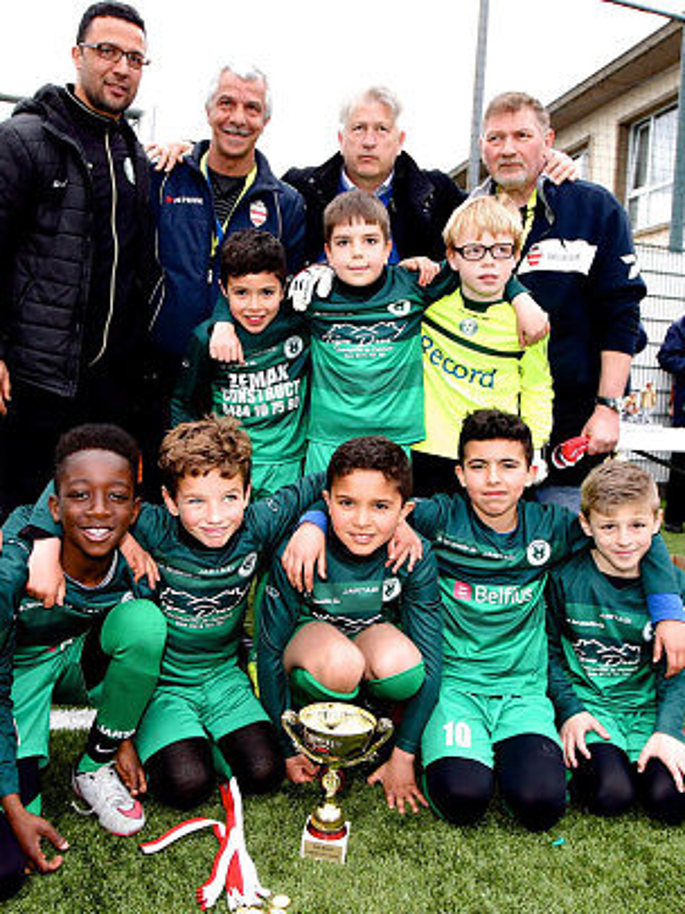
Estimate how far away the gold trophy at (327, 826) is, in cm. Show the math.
Edges: (359, 706), (303, 859)
Physical size ≈ 40.3 cm
Size in pixels = √((359 − 303)² + (859 − 706)²) = 163 px
Focal length ≈ 790 px
Depth = focal length × physical size / size in pixels = 790 × 40.3 / 163 = 195.3 cm
